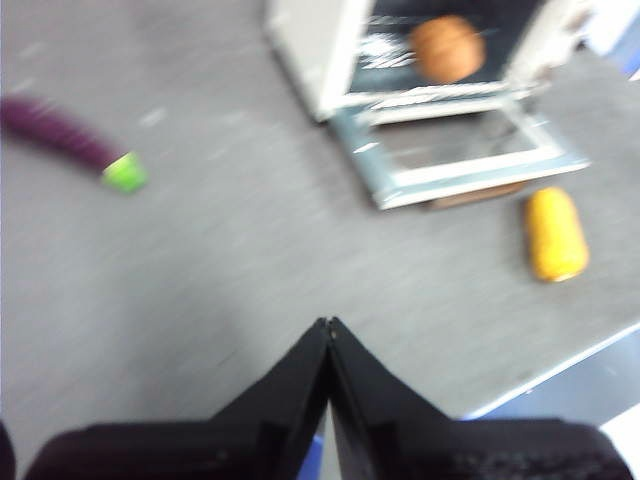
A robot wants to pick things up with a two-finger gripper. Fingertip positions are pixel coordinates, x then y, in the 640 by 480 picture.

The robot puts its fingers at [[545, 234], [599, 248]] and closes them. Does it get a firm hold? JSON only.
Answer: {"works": false, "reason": "finger_hits_object"}

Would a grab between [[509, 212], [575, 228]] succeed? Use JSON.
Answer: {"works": true}

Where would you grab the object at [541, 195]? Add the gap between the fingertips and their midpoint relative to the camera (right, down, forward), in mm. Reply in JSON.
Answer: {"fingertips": [[511, 245], [586, 270]], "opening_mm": 87, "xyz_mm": [245, 20, 505]}

